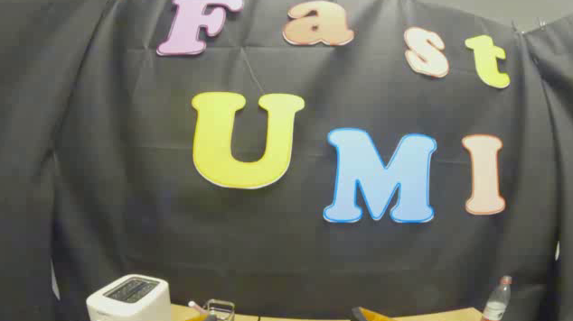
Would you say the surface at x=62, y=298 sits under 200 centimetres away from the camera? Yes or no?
yes
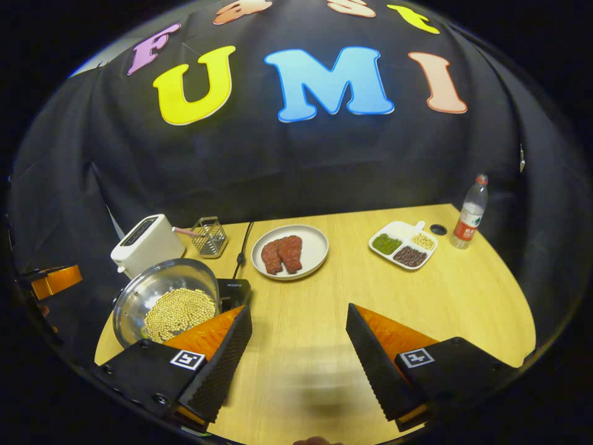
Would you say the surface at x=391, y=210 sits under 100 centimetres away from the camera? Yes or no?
yes
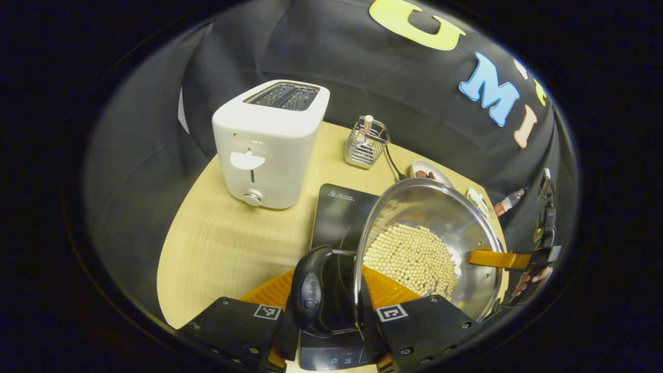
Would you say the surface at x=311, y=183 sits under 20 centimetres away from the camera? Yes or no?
no
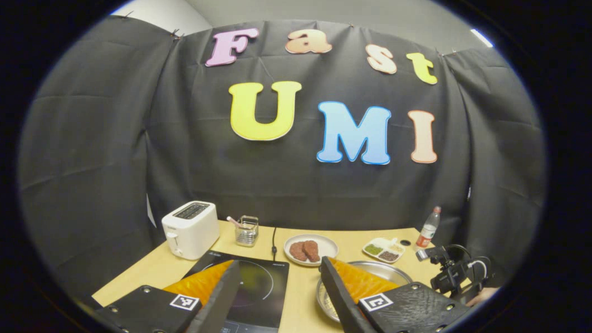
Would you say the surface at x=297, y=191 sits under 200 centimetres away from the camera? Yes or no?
yes
